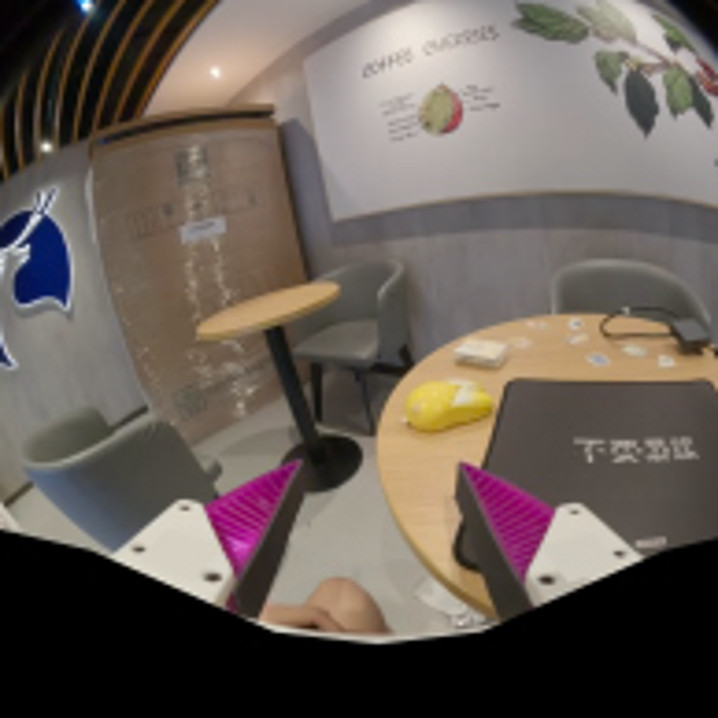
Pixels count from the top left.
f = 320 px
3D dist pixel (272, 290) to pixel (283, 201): 56 cm.
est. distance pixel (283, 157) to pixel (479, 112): 126 cm.
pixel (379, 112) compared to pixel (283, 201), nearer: Pixel (379, 112).
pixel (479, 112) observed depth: 102 cm.
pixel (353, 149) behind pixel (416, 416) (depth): 114 cm.
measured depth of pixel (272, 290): 186 cm.
